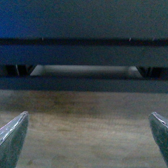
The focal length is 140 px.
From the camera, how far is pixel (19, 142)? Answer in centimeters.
Roughly 8.3 centimeters.
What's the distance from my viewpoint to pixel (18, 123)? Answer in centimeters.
About 8.1 centimeters from the camera.
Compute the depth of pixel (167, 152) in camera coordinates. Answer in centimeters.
8.6 centimeters or so.
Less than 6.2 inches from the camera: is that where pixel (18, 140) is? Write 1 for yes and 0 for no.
1
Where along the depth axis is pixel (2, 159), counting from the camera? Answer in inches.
Pixel (2, 159) sits about 2.7 inches away.
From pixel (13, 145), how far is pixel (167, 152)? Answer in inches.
Roughly 3.6 inches.
